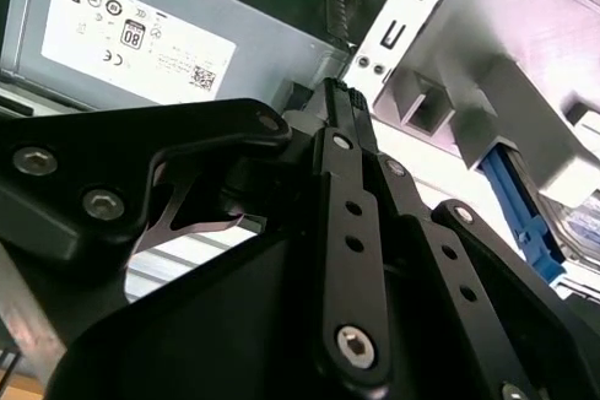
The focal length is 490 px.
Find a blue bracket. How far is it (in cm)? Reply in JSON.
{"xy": [528, 225], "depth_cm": 30.2}
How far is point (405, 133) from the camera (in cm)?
41.3
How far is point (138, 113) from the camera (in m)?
0.097
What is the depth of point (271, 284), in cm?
7.8
